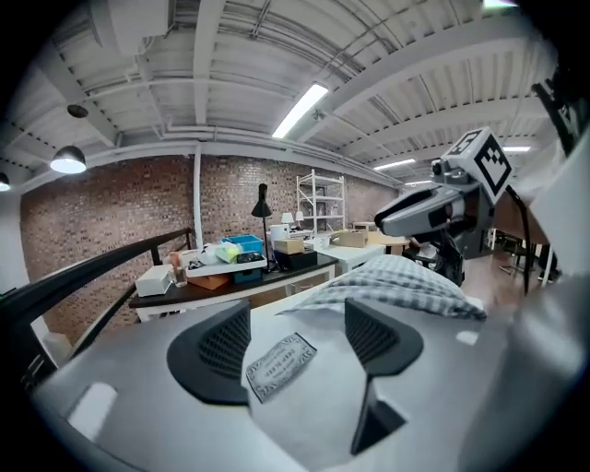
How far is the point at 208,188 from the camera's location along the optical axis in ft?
7.549

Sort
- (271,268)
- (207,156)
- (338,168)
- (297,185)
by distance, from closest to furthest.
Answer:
(271,268), (207,156), (297,185), (338,168)

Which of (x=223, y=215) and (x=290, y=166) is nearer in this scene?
(x=223, y=215)

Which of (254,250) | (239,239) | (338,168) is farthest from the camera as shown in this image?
(338,168)

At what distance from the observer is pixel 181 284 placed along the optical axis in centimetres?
57.0

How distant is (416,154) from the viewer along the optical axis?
10.094 feet

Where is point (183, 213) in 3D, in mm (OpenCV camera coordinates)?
(-2092, -362, 2107)

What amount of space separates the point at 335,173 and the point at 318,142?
3.477 ft

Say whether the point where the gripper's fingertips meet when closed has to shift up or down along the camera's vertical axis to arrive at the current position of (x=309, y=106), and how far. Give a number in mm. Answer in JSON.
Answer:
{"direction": "up", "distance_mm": 1558}

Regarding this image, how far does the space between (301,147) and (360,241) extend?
8.437ft

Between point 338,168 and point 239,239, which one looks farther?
point 338,168

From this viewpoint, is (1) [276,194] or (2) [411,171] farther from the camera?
(2) [411,171]

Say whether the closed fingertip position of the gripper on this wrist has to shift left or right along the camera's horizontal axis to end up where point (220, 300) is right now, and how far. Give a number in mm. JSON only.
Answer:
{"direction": "left", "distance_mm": 369}

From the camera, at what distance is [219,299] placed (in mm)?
556

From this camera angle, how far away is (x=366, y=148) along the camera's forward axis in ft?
9.651

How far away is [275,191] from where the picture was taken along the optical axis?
299.3cm

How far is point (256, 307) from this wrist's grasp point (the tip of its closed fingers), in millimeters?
1788

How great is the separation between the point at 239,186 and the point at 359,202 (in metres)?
3.850

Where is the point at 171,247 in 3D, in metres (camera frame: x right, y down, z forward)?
(-2.329, 0.261, 2.011)

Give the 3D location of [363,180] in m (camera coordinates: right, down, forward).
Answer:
(2.345, -1.925, 4.610)

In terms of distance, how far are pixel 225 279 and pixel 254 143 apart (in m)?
2.990

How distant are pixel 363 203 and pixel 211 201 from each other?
461.1cm

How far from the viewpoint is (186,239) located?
2020 millimetres

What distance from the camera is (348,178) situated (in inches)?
165.06

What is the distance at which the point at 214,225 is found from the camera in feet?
7.918

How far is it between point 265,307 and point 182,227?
2638 millimetres

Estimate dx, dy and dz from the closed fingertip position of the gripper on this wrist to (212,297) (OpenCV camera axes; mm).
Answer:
(-397, 236, 427)
